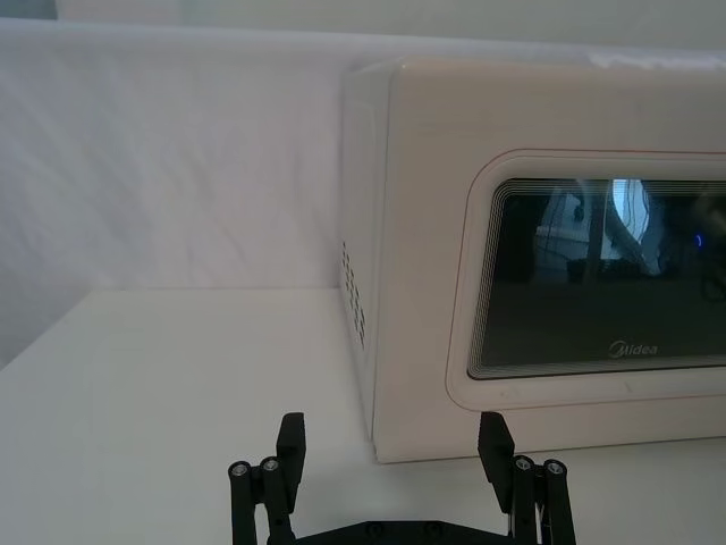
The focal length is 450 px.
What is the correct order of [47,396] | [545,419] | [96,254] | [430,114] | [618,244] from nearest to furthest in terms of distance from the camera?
[430,114] < [618,244] < [545,419] < [47,396] < [96,254]

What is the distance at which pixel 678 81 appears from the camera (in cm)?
21.4

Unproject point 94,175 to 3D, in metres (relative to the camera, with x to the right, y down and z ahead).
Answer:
(-0.308, -0.109, 0.504)

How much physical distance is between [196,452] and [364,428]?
5.01 inches

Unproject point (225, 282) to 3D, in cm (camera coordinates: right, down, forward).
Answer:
(-18.0, 1.2, 57.0)

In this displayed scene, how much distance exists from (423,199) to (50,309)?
55.3cm

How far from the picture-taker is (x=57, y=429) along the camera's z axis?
1.102ft

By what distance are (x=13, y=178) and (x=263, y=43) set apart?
12.57 inches

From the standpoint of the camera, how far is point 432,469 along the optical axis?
321 mm

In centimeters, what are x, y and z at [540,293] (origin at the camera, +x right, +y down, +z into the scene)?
(10.3, 1.3, 26.7)

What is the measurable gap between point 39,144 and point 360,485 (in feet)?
1.60

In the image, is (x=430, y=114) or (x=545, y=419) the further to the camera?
(x=545, y=419)

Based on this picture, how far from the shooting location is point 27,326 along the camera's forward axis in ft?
1.88

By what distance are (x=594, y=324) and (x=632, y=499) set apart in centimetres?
12.3

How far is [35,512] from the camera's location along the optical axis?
27.6 centimetres

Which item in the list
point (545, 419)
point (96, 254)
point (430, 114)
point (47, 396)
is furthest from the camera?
point (96, 254)

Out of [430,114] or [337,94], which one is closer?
[430,114]

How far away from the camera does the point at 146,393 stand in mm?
380

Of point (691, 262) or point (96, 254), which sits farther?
point (96, 254)

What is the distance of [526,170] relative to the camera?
229mm

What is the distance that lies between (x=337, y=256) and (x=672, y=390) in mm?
376

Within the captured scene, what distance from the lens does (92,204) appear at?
0.52 m

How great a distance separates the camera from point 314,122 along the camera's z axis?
50.1cm
